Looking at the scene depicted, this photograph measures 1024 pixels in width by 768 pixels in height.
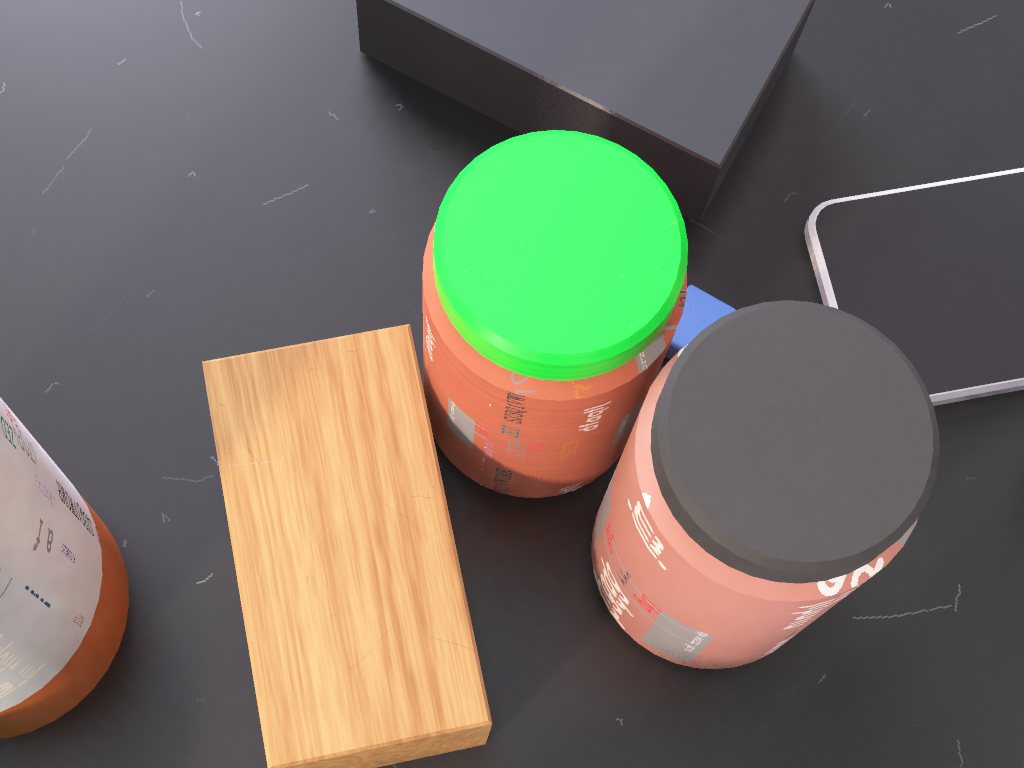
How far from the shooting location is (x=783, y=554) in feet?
1.113

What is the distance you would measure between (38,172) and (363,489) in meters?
0.166

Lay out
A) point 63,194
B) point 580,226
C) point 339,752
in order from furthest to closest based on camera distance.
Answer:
point 63,194, point 339,752, point 580,226

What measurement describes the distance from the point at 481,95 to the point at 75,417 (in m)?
0.160

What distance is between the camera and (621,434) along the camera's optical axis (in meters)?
0.437

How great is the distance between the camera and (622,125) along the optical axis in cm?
47.4

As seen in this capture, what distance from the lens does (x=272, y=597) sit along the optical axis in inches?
16.04

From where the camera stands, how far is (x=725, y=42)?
48.0 cm

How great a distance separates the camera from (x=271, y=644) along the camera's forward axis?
404 millimetres

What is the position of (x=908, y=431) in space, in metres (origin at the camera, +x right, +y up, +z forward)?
(0.087, -0.010, 0.349)

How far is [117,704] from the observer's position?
449 millimetres

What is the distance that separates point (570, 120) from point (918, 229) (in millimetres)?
115

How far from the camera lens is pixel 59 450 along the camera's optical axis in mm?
471

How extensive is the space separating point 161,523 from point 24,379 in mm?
62

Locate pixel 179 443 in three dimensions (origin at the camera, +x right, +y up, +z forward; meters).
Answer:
(-0.099, -0.018, 0.474)

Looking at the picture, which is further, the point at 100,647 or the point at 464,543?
the point at 464,543

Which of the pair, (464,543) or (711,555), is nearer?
(711,555)
